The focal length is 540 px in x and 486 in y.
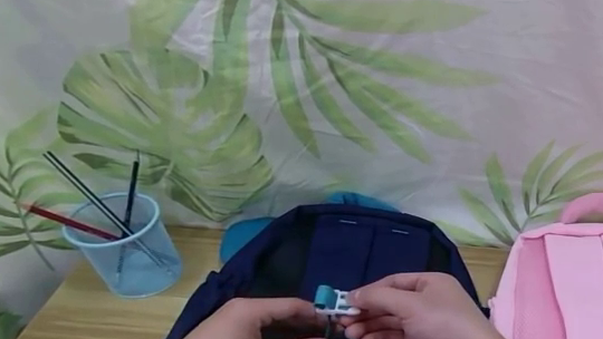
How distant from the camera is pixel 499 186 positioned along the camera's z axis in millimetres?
624

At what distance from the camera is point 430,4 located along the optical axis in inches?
20.01

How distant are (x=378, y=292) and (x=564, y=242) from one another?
27.9cm

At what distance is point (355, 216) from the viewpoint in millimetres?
646

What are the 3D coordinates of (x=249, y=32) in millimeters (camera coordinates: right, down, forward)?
(-40, -132, 537)

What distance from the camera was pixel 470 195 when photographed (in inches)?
25.05

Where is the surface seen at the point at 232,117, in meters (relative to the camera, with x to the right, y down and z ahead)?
(-0.064, -0.056, 0.596)

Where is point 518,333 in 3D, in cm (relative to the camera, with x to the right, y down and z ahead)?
(20.2, 17.4, 47.6)

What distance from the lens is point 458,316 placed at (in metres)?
0.37

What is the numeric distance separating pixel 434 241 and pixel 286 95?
235mm

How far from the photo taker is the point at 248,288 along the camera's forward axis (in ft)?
1.97

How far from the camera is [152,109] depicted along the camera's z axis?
0.58 m

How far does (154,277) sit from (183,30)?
0.31m

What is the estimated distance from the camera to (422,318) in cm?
37.6

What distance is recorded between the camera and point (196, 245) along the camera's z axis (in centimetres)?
71.4

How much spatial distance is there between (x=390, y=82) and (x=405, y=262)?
214mm
